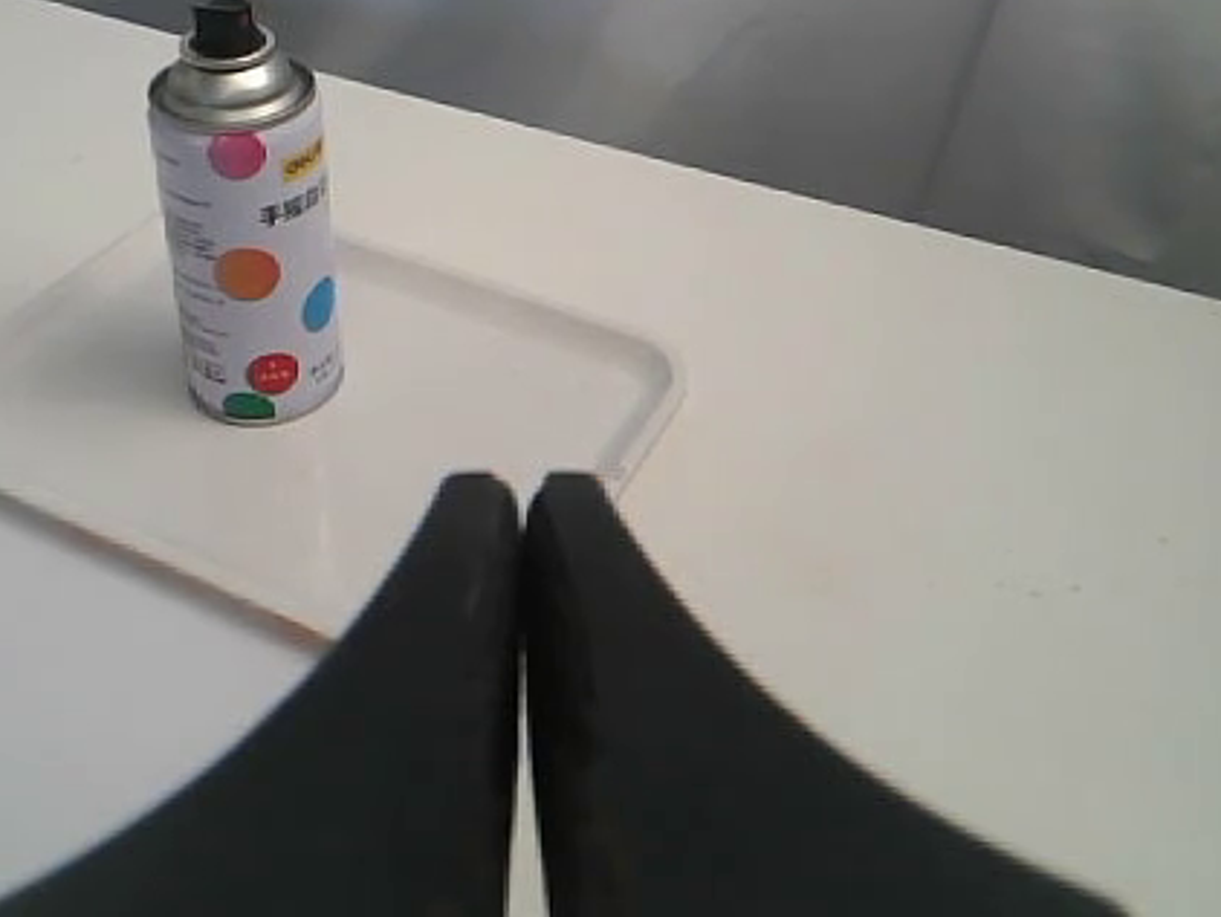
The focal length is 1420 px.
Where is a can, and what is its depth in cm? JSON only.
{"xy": [235, 117], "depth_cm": 46.0}
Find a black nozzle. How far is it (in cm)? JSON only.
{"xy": [230, 33], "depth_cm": 46.5}
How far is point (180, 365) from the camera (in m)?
0.57
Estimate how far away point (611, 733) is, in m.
0.08
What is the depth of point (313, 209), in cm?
49.7
